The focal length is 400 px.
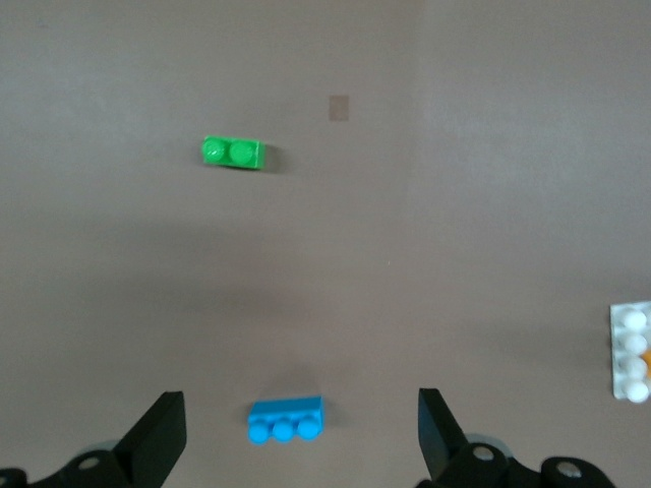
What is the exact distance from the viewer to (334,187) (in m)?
0.492

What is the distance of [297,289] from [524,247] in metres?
0.293

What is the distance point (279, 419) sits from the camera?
503 millimetres

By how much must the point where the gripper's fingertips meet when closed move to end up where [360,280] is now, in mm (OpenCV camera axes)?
(51, -21, 346)

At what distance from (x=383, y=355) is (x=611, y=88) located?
0.426 meters

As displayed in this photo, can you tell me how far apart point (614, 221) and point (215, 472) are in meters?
0.636

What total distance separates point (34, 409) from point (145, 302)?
23.8 cm

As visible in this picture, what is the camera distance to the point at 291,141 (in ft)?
1.592

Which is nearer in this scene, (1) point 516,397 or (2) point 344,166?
(2) point 344,166

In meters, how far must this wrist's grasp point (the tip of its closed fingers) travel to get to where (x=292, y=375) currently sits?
0.390

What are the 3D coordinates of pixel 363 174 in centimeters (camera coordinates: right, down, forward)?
(4.3, -9.2, 48.8)

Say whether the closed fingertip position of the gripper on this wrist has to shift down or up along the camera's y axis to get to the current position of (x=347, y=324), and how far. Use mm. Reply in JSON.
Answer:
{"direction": "down", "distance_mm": 39}

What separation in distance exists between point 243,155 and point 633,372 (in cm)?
55.4

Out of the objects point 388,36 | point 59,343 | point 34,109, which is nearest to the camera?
point 388,36

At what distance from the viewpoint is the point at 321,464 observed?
0.556m

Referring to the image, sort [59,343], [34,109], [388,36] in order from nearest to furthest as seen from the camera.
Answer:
[388,36], [34,109], [59,343]

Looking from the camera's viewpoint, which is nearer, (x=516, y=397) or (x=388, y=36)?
(x=388, y=36)

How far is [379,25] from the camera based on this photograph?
460mm

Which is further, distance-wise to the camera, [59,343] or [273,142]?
[59,343]

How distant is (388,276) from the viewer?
50.8 centimetres

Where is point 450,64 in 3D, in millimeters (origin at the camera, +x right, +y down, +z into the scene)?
(144, -218, 464)

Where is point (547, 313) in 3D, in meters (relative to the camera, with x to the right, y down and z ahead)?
(0.284, 0.085, 0.507)

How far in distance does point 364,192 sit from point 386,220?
0.143ft

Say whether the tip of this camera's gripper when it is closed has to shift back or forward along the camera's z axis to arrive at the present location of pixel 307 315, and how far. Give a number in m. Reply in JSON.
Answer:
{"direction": "forward", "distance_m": 0.356}

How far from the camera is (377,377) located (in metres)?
0.531

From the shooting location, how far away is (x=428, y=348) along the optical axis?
52.1 centimetres

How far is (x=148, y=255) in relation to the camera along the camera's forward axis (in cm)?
51.6
